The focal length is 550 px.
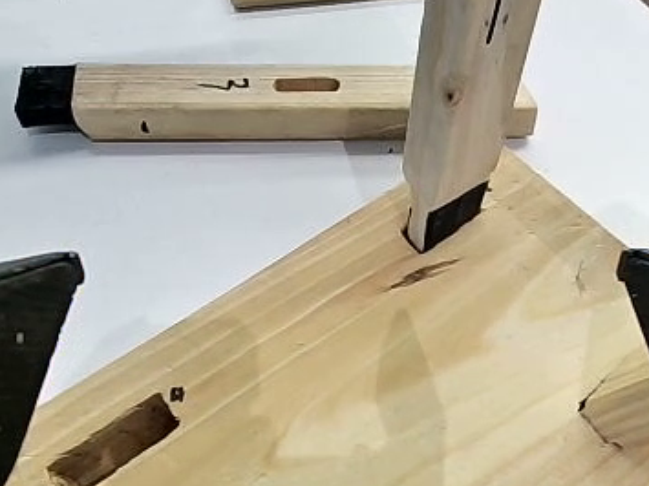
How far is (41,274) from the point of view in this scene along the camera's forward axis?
0.088 m

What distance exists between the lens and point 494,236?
0.219 m

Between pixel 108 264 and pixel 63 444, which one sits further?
pixel 108 264

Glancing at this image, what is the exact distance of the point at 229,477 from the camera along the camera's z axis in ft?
0.566

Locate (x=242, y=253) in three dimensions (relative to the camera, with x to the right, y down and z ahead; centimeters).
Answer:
(-3.5, 0.4, 24.0)

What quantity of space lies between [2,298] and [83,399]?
0.397 feet

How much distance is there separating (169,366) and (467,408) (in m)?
0.101

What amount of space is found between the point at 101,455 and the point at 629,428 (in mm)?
169

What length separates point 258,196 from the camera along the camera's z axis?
255 mm

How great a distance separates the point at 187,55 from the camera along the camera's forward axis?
0.307 metres

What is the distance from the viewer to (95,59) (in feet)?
0.999

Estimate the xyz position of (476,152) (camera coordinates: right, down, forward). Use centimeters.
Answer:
(5.5, -3.3, 20.0)

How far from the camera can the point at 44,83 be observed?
264 millimetres

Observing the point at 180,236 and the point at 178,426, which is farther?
the point at 180,236

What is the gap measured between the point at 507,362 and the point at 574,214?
7.5cm

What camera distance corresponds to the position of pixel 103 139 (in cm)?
27.0

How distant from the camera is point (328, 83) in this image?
0.882 feet

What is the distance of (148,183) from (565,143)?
207mm

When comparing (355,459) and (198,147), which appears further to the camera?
(198,147)

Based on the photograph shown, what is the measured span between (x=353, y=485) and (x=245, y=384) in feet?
0.156

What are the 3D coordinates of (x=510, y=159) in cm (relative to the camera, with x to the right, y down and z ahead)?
(8.3, -3.7, 24.4)
